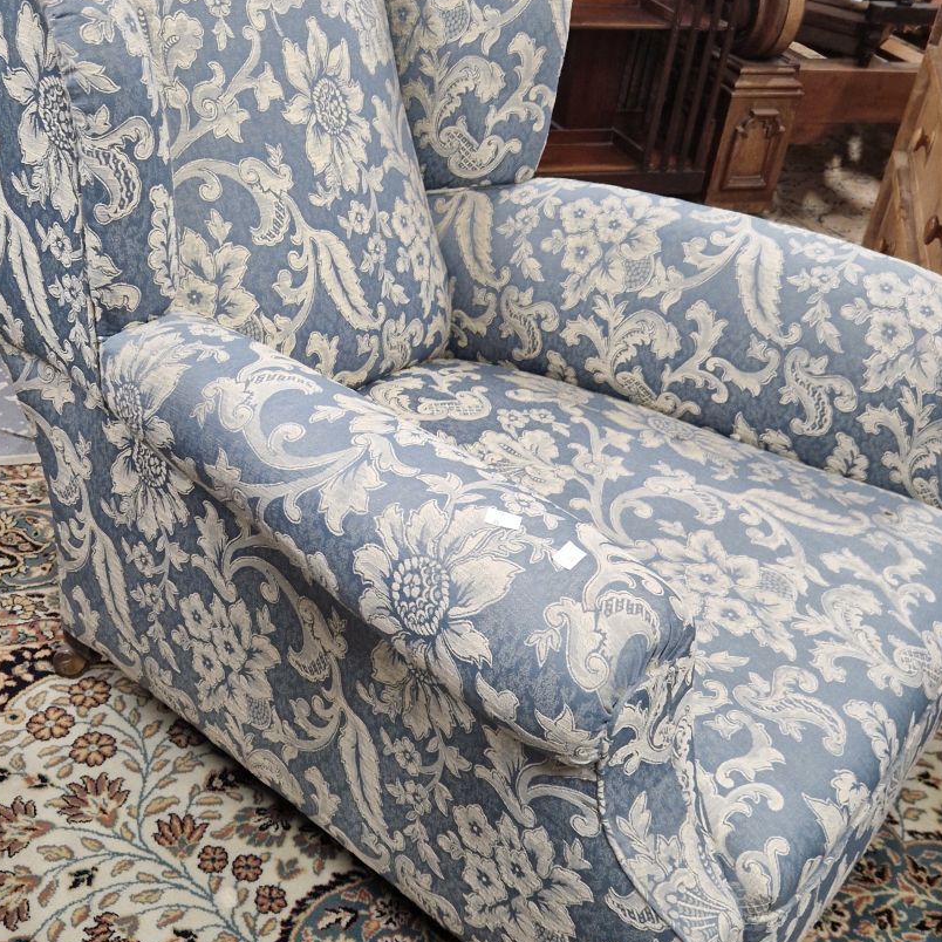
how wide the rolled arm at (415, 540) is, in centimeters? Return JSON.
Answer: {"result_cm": 13.8}
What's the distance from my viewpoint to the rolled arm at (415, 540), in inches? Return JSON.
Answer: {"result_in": 52.7}
